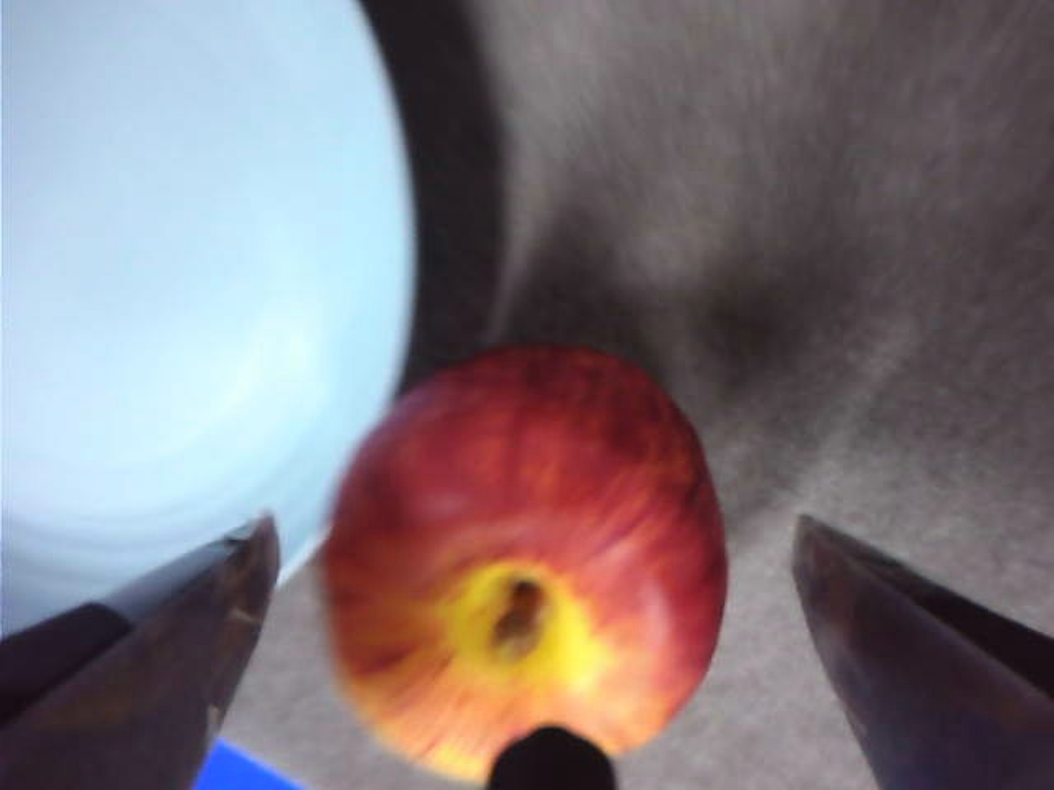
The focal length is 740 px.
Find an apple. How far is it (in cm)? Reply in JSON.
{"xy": [524, 568], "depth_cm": 10.6}
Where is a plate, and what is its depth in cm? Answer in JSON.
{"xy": [209, 214], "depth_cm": 16.9}
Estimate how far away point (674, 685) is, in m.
0.11
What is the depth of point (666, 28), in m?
0.15
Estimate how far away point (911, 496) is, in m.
0.15
